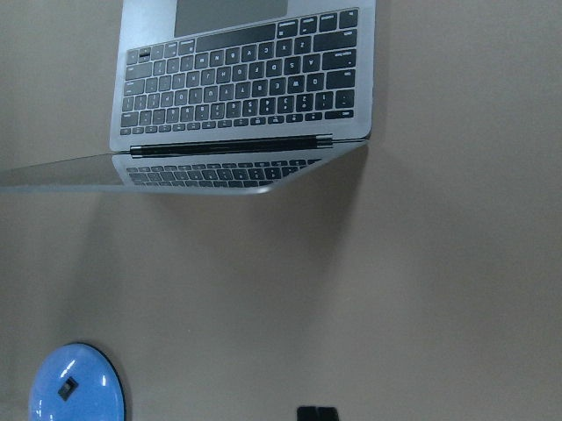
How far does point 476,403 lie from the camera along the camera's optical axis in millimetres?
303

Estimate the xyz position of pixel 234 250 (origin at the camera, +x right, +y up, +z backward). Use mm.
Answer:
(-48, -41, -402)

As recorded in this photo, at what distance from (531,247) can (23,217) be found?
1.904 feet

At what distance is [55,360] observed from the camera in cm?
46.5

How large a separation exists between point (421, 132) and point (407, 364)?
0.622 feet

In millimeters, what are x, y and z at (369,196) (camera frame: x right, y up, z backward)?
(75, 11, -351)

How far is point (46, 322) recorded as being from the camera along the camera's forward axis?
502 millimetres

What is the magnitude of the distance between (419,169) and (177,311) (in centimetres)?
27.6

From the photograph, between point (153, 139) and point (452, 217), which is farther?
point (153, 139)

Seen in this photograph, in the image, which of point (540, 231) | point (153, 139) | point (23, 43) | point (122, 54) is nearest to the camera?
point (540, 231)

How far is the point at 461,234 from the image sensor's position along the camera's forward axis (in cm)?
31.8

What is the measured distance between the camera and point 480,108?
0.322 metres

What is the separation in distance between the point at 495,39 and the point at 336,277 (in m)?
0.232

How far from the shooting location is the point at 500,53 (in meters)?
0.319

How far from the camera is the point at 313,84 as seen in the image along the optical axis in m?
0.374

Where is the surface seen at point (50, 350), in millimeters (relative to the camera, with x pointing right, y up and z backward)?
(-283, -173, -494)

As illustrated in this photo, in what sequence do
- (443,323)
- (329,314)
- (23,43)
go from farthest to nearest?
(23,43) → (329,314) → (443,323)

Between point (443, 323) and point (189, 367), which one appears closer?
point (443, 323)

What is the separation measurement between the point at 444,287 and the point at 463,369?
2.47 inches

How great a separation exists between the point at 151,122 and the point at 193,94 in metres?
0.061

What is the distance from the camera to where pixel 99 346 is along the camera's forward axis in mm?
462

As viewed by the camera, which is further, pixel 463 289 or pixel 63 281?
pixel 63 281

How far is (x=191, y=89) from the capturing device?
432 mm
